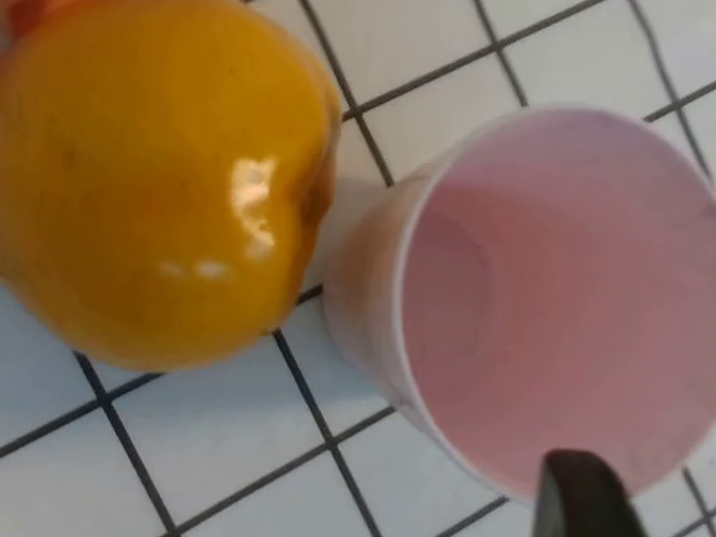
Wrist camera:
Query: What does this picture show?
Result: A pink cup and a shiny yellow-orange object sit close together on a white surface with dark grid lines.
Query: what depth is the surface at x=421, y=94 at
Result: It's 266 mm away.
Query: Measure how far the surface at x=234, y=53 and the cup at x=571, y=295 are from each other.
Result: 113 mm or so.
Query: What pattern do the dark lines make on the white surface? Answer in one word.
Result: Grid
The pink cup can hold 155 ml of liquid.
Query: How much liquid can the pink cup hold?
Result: 155 ml
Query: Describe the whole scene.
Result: A glossy yellow-orange object is at the upper left, next to an open, empty pink cup on the right. Both are on a white surface marked with dark crossing lines. A blurry dark shape, probably part of the gripper, pokes in at the bottom edge.
